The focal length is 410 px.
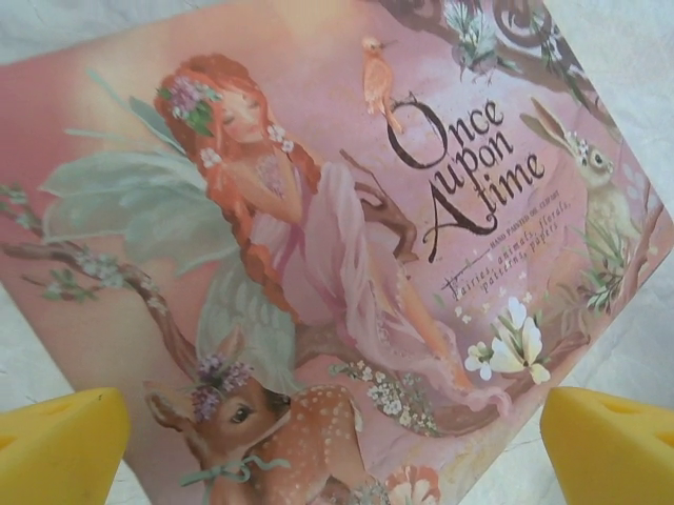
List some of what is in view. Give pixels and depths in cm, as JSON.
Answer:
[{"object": "tin", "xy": [337, 210], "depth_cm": 13.4}]

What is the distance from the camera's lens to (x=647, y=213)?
0.20 m

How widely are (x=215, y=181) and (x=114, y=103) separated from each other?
3.5 centimetres

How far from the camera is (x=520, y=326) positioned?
0.15 m

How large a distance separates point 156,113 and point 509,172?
0.13 meters

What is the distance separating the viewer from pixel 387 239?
0.455 ft

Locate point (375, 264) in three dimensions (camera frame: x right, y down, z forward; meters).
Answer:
(0.014, 0.003, 0.135)

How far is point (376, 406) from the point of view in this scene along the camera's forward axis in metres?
0.13

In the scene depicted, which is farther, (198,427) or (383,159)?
(383,159)

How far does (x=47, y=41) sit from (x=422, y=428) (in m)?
0.23

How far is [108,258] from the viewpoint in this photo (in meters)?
0.11

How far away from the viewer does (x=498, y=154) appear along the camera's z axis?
16.4cm

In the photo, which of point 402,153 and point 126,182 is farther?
point 402,153

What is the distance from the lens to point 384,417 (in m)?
0.13

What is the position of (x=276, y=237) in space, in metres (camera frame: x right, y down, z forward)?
(-0.017, -0.005, 0.126)

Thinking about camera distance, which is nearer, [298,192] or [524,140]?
[298,192]

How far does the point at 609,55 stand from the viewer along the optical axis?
35.8 centimetres

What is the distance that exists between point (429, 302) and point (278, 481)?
0.07m
